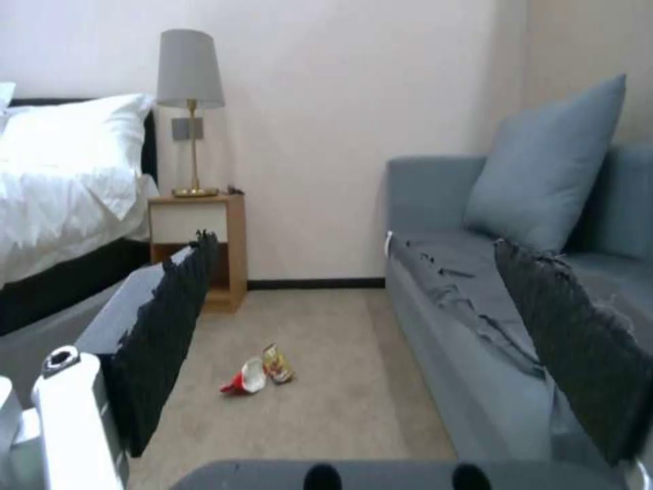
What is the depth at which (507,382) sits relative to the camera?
0.545 meters

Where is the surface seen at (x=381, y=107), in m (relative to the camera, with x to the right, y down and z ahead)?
(0.306, -0.597, 1.876)

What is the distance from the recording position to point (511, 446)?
1.754 feet

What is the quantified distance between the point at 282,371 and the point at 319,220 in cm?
91.2

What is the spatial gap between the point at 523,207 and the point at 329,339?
854mm

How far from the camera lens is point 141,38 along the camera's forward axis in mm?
1830

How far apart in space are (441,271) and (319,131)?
1.150 metres

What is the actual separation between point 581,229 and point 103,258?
1854mm

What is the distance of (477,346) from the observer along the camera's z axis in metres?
0.649

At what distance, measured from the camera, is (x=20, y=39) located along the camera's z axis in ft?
5.999

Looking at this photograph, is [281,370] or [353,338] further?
[353,338]

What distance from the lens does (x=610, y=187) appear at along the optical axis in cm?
113.3

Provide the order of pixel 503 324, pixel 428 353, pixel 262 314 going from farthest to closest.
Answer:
pixel 262 314 > pixel 428 353 > pixel 503 324

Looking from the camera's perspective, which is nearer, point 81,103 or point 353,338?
point 353,338

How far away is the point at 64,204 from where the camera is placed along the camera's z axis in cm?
111.7

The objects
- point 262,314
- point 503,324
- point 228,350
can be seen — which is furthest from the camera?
point 262,314

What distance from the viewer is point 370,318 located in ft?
5.337

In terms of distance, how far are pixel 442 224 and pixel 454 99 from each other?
56.1cm

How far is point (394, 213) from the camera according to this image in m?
1.768

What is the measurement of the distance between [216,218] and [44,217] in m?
0.676

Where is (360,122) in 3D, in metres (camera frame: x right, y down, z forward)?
(0.184, -0.537, 1.890)

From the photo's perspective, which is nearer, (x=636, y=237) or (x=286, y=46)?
(x=636, y=237)

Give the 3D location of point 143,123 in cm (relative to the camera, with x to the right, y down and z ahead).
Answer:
(-101.4, -51.6, 181.2)
